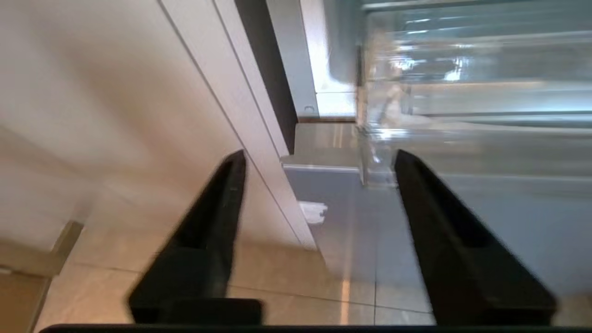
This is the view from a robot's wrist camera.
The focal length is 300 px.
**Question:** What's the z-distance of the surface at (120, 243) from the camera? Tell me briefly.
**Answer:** Roughly 120.1 cm from the viewpoint.

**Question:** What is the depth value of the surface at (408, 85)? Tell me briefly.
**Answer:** It's 30.5 cm away.

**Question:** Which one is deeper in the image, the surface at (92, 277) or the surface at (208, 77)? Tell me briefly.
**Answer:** My answer is the surface at (92, 277).

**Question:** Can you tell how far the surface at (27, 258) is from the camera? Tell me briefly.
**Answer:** I'd say 109.1 cm.

